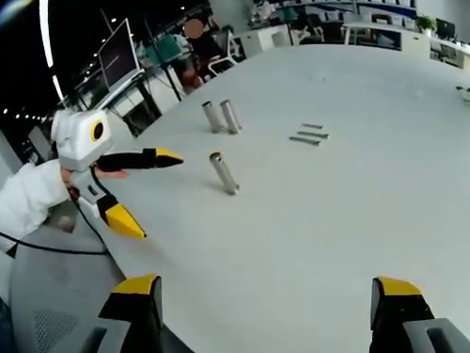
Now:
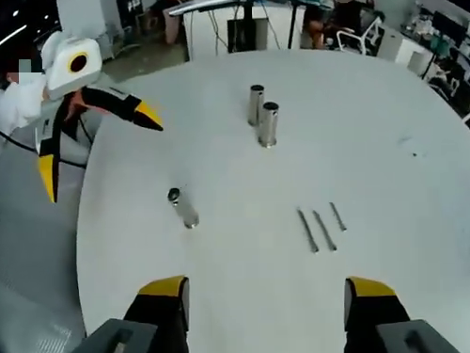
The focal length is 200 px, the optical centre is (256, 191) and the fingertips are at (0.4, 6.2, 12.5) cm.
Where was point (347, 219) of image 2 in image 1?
[319, 122]
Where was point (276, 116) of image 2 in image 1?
[232, 106]
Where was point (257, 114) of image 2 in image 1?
[216, 123]
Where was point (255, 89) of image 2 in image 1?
[206, 104]
